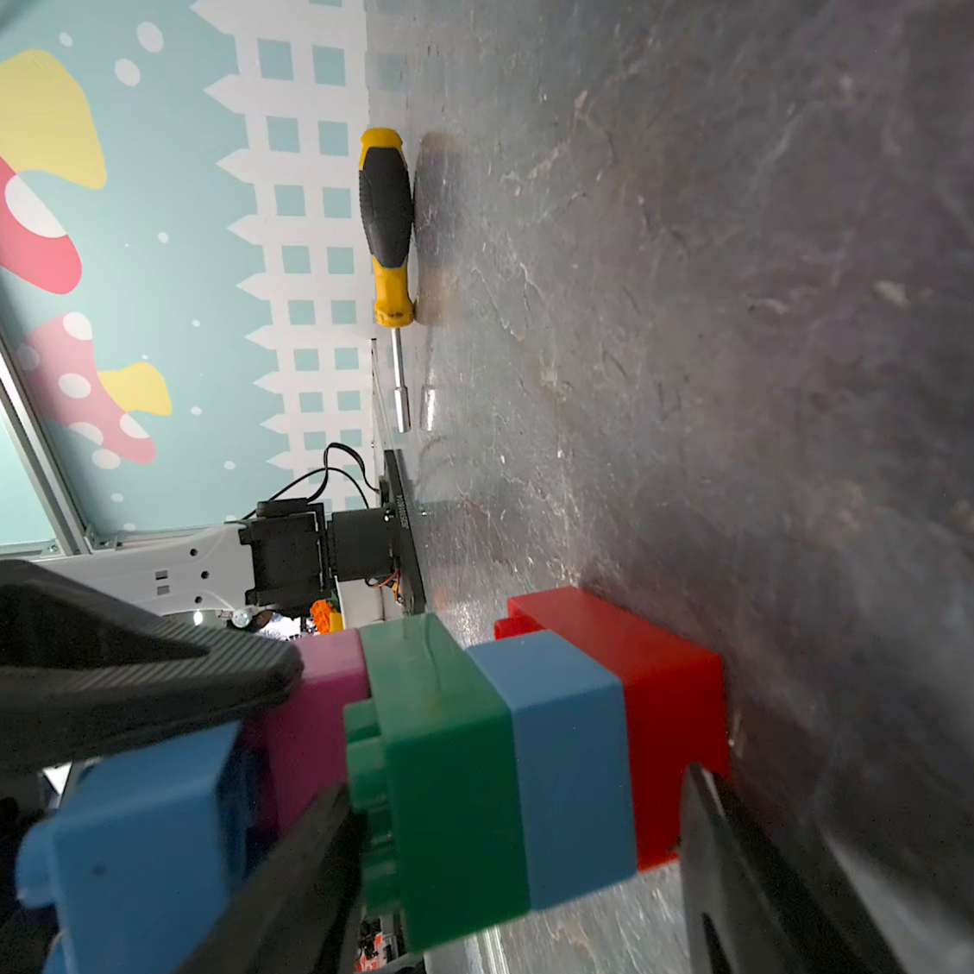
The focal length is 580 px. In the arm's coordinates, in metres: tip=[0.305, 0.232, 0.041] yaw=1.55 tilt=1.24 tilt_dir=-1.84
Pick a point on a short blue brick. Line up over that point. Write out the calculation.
Short blue brick: at (567, 763)
Where the gripper would land: (516, 831)
Gap right in the image: about 0.003 m
Gap up in the image: about 0.012 m
Image right, in the arm's axes = (cos(yaw), sin(yaw)) = (cos(1.55), sin(1.55)) = (0.021, 1.000)
Image up, in the arm's axes = (-sin(yaw), cos(yaw)) = (-1.000, 0.021)
Move = gap right * image right + gap up * image up = 0.003 * (0.021, 1.000) + 0.012 * (-1.000, 0.021) = (-0.012, 0.003) m
New position = tip + move = (0.305, 0.232) + (-0.012, 0.003) = (0.293, 0.235) m
Length of the move = sqrt((-0.012)^2 + 0.003^2) = 0.012 m
Lined up already (within 0.02 m)? 0.012 < 0.02, so yes
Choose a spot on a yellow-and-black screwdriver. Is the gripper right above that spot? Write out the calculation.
Yellow-and-black screwdriver: at (386, 223)
Where the gripper would land: (516, 831)
Gap right in the image: about -0.305 m
Gap up in the image: about 0.145 m
Image right, in the arm's axes = (cos(yaw), sin(yaw)) = (cos(1.55), sin(1.55)) = (0.021, 1.000)
Image up, in the arm's axes = (-sin(yaw), cos(yaw)) = (-1.000, 0.021)
Move = gap right * image right + gap up * image up = -0.305 * (0.021, 1.000) + 0.145 * (-1.000, 0.021) = (-0.151, -0.302) m
New position = tip + move = (0.305, 0.232) + (-0.151, -0.302) = (0.154, -0.070) m
Length of the move = sqrt((-0.151)^2 + (-0.302)^2) = 0.338 m
Lined up (within 0.02 m)? 0.338 >= 0.02, so no
